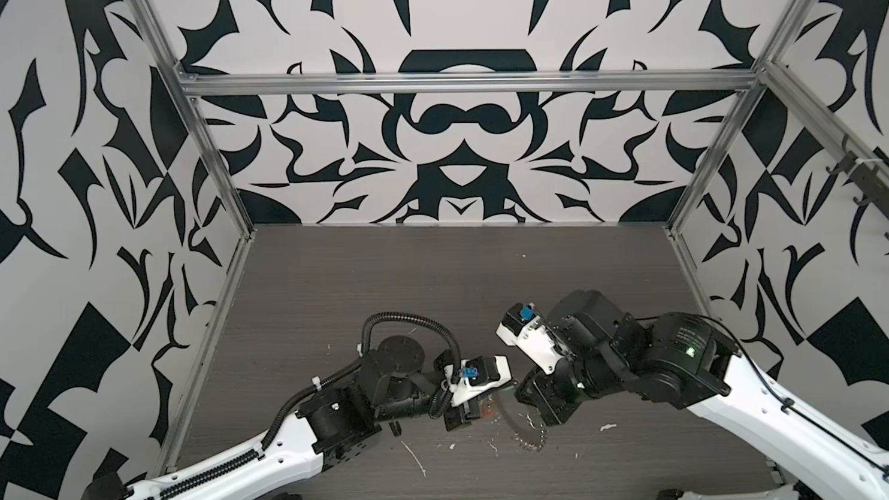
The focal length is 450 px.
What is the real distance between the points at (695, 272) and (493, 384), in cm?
90.2
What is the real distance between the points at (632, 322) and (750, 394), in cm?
12.0
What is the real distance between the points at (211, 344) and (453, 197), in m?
0.687
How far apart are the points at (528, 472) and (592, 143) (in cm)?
75.2
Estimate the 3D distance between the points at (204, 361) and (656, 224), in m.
1.212
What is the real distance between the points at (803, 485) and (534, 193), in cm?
84.6
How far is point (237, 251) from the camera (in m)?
1.243
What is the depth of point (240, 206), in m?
1.202
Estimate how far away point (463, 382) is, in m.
0.548
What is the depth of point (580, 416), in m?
0.554
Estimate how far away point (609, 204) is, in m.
1.226
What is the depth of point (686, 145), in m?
1.091
